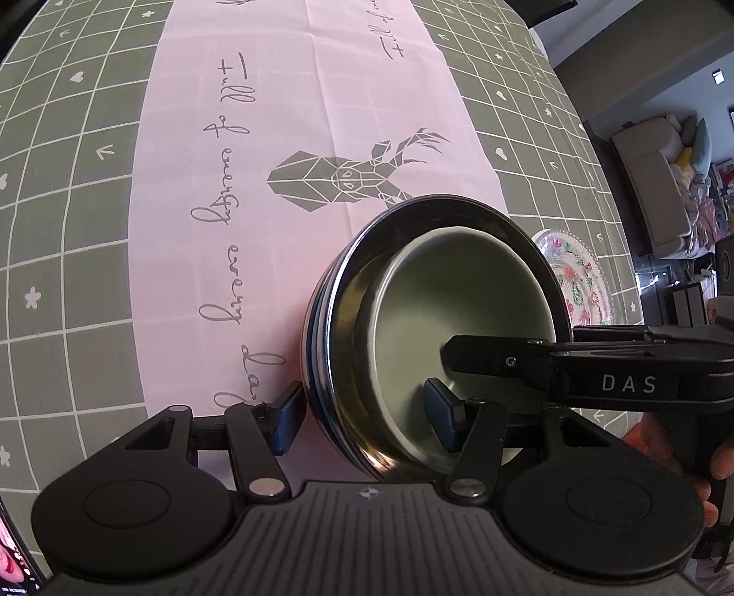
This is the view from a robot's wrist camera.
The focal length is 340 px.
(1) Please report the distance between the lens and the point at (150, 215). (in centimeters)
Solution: 18 cm
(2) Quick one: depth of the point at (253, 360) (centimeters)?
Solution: 19 cm
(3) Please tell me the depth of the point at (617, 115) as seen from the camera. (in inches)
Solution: 69 in
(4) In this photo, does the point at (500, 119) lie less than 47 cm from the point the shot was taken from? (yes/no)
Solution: yes
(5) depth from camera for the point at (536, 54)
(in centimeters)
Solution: 44 cm
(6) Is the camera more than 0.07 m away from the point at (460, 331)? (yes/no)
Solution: yes
